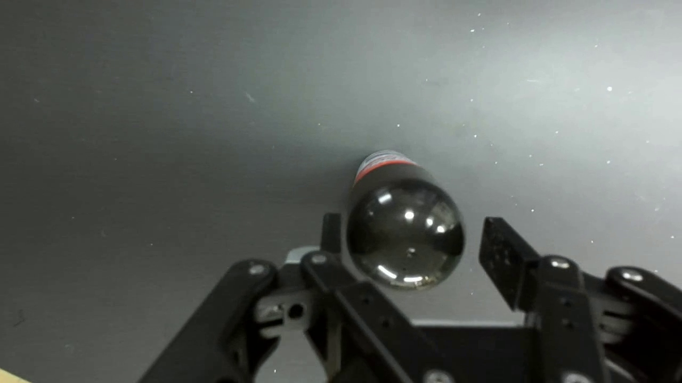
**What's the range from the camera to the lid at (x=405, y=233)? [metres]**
Approximately 0.163m.

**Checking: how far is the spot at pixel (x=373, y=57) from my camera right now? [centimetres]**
Approximately 32.6cm.

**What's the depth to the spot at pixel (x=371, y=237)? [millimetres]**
Approximately 168mm.

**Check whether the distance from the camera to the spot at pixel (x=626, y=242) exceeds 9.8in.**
Yes.

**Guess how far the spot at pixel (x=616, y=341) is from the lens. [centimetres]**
Approximately 11.6cm.

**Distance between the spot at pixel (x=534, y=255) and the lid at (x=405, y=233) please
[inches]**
Approximately 2.0in.

